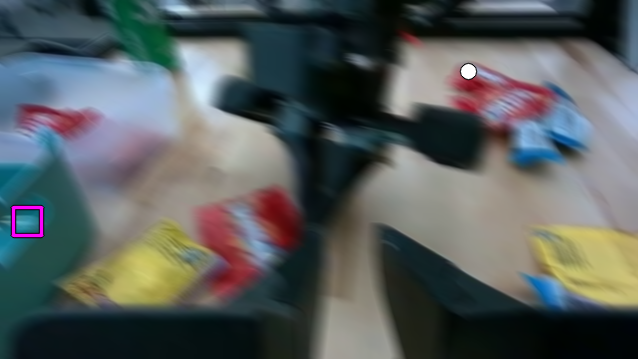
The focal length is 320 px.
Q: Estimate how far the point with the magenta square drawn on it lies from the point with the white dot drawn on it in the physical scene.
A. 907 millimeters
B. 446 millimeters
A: B
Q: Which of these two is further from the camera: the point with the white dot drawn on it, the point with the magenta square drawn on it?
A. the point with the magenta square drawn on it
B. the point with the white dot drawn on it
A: B
